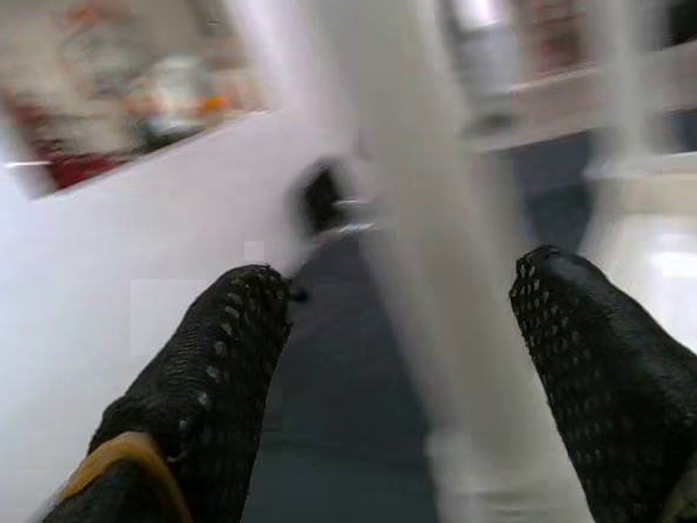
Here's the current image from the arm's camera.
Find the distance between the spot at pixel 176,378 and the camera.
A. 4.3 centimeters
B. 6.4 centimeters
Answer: B. 6.4 centimeters
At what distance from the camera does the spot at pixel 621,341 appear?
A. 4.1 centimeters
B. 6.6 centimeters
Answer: B. 6.6 centimeters
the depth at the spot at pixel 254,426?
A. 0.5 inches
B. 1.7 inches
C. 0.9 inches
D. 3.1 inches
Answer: D. 3.1 inches
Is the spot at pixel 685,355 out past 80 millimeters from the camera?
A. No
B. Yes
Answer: A. No
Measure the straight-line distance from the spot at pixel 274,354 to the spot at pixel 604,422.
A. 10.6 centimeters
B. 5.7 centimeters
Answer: B. 5.7 centimeters
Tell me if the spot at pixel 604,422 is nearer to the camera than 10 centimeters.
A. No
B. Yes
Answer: B. Yes
